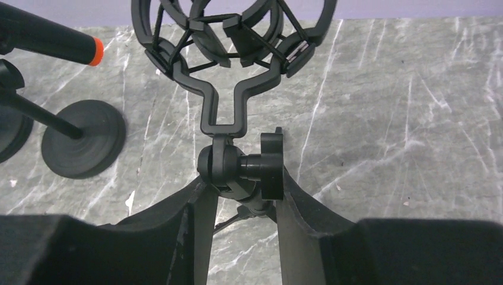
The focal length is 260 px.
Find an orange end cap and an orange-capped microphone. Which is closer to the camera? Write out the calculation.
Orange end cap: at (100, 48), depth ≈ 28.4 cm
Orange-capped microphone: at (32, 34), depth ≈ 22.9 cm
Depths: 22.9 < 28.4
Closer to the camera: orange-capped microphone
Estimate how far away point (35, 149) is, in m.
0.368
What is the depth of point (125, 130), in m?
0.362
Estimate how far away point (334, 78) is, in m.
0.357
